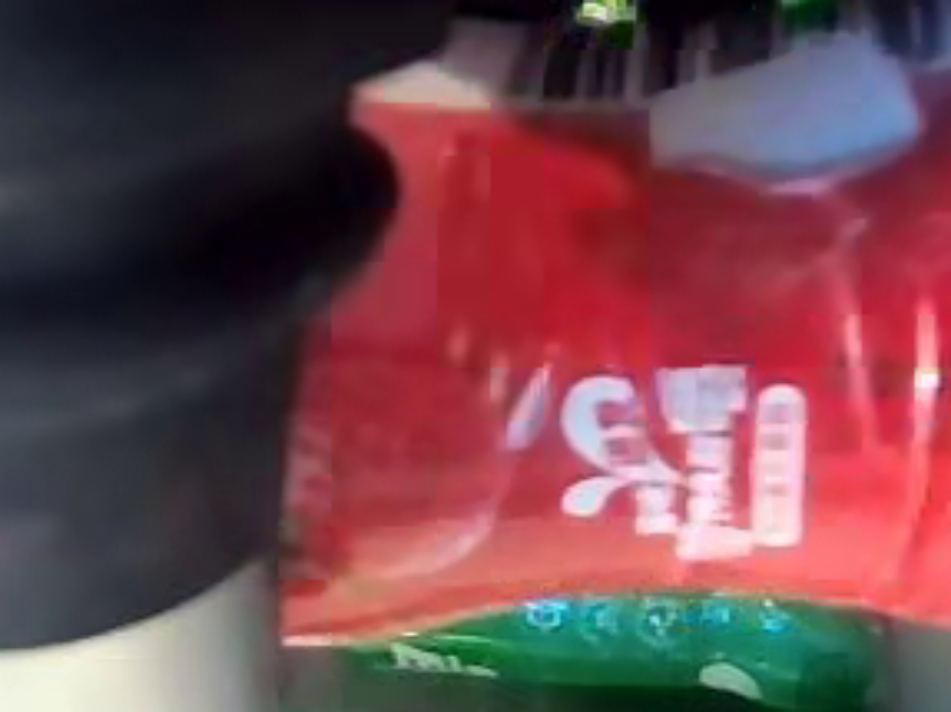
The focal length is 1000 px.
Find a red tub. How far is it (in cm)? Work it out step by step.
Position in the image: (813, 372)
Edges: (743, 27), (748, 594)
Span in the image = √((748 − 743)² + (594 − 27)²) = 567 px
Physical span ≈ 4.8 cm
Distance = focal length × physical span / span in the image = 1000 × 4.8 / 567 = 8.5 cm
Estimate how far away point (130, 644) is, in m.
0.067
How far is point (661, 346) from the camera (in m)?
0.079
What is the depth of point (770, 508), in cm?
8.2
